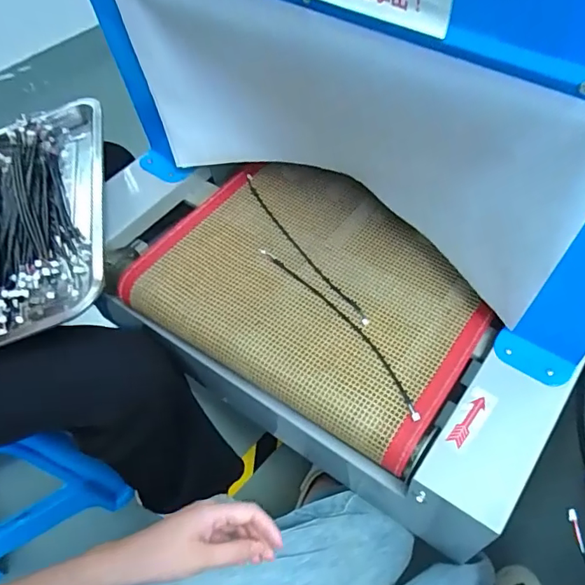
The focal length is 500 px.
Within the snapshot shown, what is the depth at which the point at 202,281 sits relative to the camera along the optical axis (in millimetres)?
608

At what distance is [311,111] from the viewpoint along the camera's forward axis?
1.748 ft

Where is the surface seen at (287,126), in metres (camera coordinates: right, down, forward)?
(-0.003, -0.184, 0.576)

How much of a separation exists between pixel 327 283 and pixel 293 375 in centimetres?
11.9

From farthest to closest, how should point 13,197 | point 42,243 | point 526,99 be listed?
point 13,197 → point 42,243 → point 526,99

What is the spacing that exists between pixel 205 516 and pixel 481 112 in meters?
0.38

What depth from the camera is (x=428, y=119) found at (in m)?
0.43

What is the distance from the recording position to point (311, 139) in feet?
1.89

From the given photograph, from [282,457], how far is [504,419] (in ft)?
2.23

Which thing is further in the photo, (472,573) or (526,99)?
(472,573)

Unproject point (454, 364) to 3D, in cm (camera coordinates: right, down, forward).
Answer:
(16.7, 7.4, 49.1)

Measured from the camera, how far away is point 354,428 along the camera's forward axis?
1.595 feet

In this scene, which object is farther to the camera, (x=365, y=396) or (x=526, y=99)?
(x=365, y=396)

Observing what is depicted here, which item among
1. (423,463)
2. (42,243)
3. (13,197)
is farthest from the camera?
(13,197)

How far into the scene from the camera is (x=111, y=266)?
2.109ft

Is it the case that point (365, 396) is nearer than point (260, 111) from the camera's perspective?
Yes

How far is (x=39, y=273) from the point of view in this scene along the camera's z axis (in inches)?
23.86

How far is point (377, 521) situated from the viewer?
1.834 ft

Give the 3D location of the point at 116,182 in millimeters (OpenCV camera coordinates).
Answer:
(-230, -144, 704)

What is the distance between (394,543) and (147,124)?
25.41 inches

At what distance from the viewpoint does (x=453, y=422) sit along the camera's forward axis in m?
0.45

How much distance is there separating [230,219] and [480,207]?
0.32 meters

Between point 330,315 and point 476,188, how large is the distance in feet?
0.67
